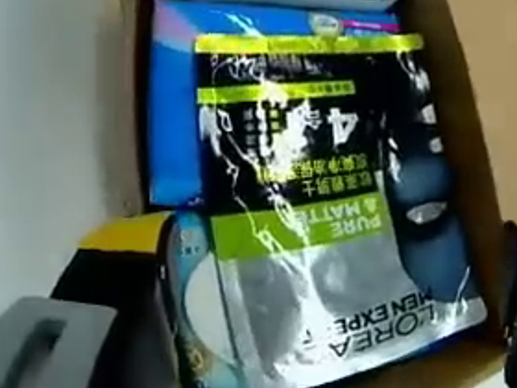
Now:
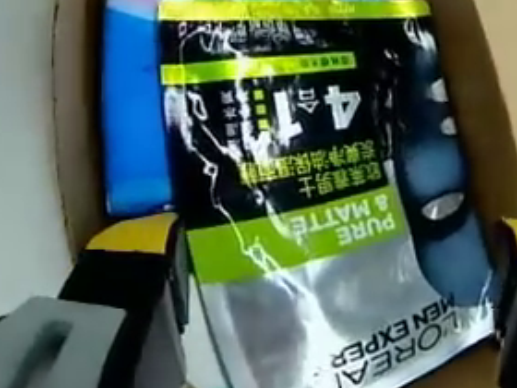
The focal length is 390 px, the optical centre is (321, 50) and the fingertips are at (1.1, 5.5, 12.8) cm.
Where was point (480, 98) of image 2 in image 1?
[466, 121]
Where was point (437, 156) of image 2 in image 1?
[422, 170]
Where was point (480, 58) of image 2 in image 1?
[465, 86]
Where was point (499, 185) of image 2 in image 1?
[479, 197]
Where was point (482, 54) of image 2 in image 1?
[466, 83]
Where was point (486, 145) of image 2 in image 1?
[468, 161]
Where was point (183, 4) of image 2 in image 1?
[215, 40]
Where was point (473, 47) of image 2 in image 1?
[460, 76]
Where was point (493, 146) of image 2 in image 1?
[474, 163]
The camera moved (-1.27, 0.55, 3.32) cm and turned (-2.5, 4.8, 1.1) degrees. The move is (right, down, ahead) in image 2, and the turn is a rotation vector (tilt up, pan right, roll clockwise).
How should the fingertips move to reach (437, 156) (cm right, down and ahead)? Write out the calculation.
Same point in image 1: (422, 170)
Lens distortion: small
Without the rotation = (422, 170) rotated by (2.5, -4.8, -1.1) degrees = (389, 148)
Parallax in x = 389 - 437 = -48 px
Pixels from centre = 389 - 321 = 68 px
Depth = (focal length · move right - pixels from centre · move ahead) / parallax = (390 · (-1.27) - 68 · 3.32) / (-48) = (-495.3 - 225.76) / (-48) = -721.06 / (-48) = 15.0 cm
Right of the camera ≈ 4.7 cm
Down from the camera ≈ 4.3 cm
From the fingertips = (right, down, depth) - fingertips = (4.7, 4.3, 15.0) - (1.1, 5.5, 12.8) = (3.6, -1.2, 2.2) cm
If I closed now, would that point be between the fingertips? no
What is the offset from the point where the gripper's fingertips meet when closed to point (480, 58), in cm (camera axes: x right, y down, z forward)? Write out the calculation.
Same point in image 1: (465, 86)
Lens distortion: small
Without the rotation = (465, 86) rotated by (2.5, -4.8, -1.1) degrees = (429, 66)
Parallax in x = 429 - 480 = -51 px
Pixels from centre = 429 - 321 = 108 px
Depth = (focal length · move right - pixels from centre · move ahead) / parallax = (390 · (-1.27) - 108 · 3.32) / (-51) = (-495.3 - 358.56) / (-51) = -853.86 / (-51) = 16.7 cm
Right of the camera ≈ 7.2 cm
Down from the camera ≈ 0.4 cm
From the fingertips = (right, down, depth) - fingertips = (7.2, 0.4, 16.7) - (1.1, 5.5, 12.8) = (6.1, -5.1, 3.9) cm
If I closed now, would that point be between the fingertips? no
